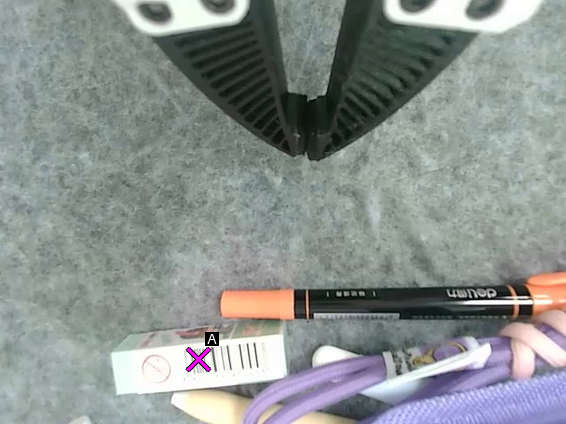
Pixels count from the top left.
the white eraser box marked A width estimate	2.0 centimeters
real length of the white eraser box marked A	6.2 centimeters
